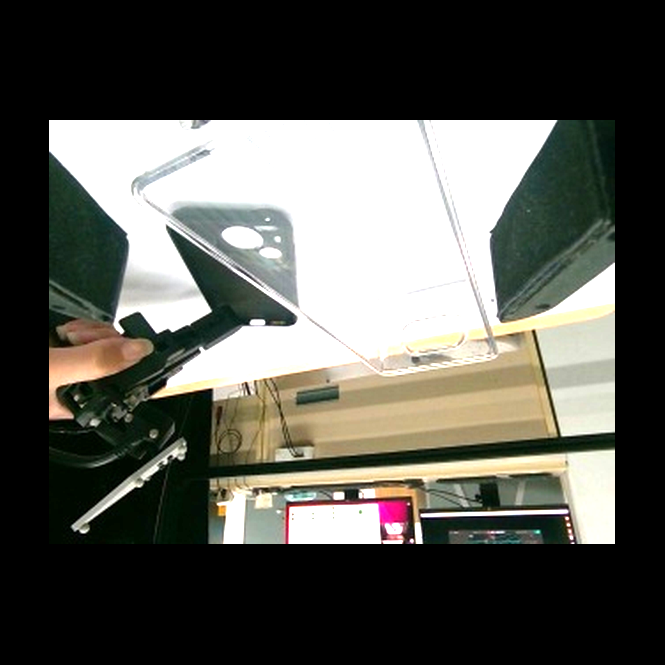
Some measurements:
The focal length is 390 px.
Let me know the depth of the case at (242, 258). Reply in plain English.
I'd say 18cm.
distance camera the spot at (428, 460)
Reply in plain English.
The spot at (428, 460) sits about 108cm away.
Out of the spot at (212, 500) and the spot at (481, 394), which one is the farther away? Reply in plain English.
That's the spot at (212, 500).
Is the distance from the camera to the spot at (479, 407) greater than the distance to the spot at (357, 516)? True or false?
false
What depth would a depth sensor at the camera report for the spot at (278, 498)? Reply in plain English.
215cm.
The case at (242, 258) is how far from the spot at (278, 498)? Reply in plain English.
221cm
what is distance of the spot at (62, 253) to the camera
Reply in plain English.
About 8cm from the camera.
